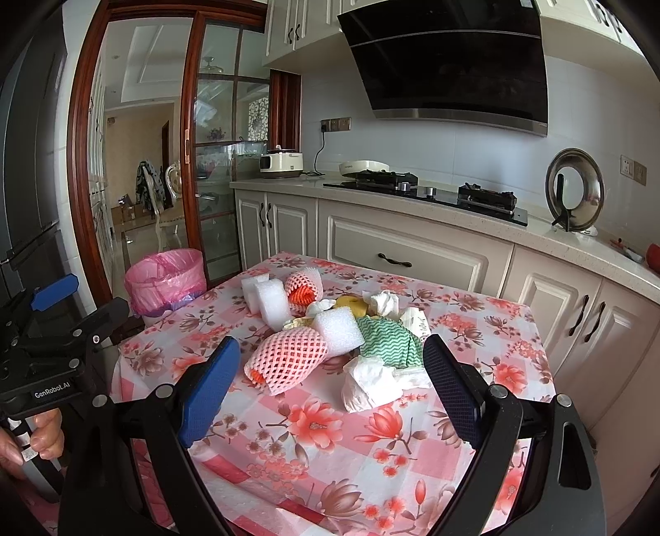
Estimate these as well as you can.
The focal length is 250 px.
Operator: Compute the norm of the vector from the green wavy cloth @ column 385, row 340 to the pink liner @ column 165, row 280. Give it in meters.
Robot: 0.487 m
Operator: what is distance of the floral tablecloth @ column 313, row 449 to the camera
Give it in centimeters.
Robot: 25.9 cm
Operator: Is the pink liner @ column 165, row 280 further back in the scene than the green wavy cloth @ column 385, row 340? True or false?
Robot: true
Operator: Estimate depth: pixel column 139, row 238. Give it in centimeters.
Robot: 311.6 cm
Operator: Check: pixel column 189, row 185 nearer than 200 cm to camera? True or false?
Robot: true
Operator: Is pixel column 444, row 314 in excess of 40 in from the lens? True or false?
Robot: false
